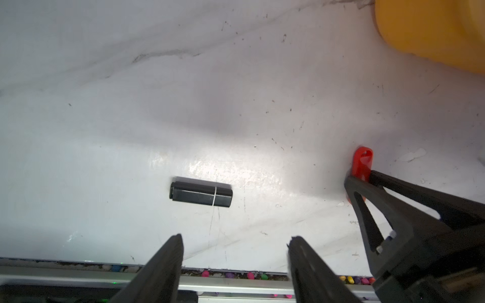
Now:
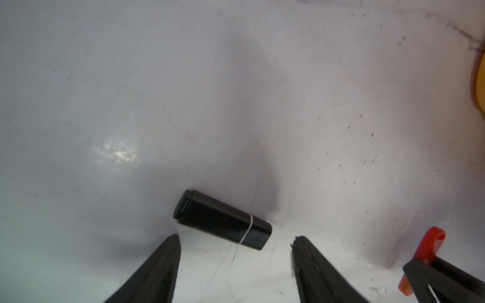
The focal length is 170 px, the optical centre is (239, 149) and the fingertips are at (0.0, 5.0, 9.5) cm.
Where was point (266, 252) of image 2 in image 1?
[240, 208]
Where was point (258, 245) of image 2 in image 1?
[226, 204]
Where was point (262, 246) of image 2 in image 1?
[229, 204]
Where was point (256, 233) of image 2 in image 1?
[221, 197]
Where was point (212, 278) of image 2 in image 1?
[210, 229]
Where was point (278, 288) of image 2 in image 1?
[261, 230]
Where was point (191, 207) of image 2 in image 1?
[176, 190]
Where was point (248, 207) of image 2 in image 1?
[214, 182]
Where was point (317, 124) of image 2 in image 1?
[241, 119]
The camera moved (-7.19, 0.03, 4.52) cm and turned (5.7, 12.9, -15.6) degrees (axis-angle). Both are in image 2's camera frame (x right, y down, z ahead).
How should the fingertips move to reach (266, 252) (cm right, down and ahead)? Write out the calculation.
Match in image 1: (240, 208)
Lens distortion: small
Corrected for the turn = (240, 208) rotated by (-5.7, -12.9, 15.6) degrees = (181, 223)
Disparity in x = 181 - 266 = -85 px
Pixels from centre = 181 - 239 = -58 px
Depth = (focal length * move right - pixels from centre * move ahead) / disparity = (170 * (-7.19) - (-58) * 4.52) / (-85) = (-1222.3 - (-262.16)) / (-85) = -960.14 / (-85) = 11.3 cm
Right of the camera ≈ 1.8 cm
Down from the camera ≈ 6.4 cm
Offset = (right, down, depth) - fingertips = (1.8, 6.4, 11.3) - (0.0, 5.0, 9.5) = (1.8, 1.4, 1.8) cm
Between the fingers? no
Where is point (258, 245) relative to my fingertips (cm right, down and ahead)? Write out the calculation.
Match in image 1: (226, 204)
Lens distortion: small
Corrected for the turn = (226, 204) rotated by (-5.7, -12.9, 15.6) degrees = (167, 215)
Disparity in x = 167 - 258 = -91 px
Pixels from centre = 167 - 239 = -72 px
Depth = (focal length * move right - pixels from centre * move ahead) / disparity = (170 * (-7.19) - (-72) * 4.52) / (-91) = (-1222.3 - (-325.44)) / (-91) = -896.86 / (-91) = 9.9 cm
Right of the camera ≈ 1.1 cm
Down from the camera ≈ 5.2 cm
Offset = (right, down, depth) - fingertips = (1.1, 5.2, 9.9) - (0.0, 5.0, 9.5) = (1.1, 0.2, 0.4) cm
Between the fingers? yes
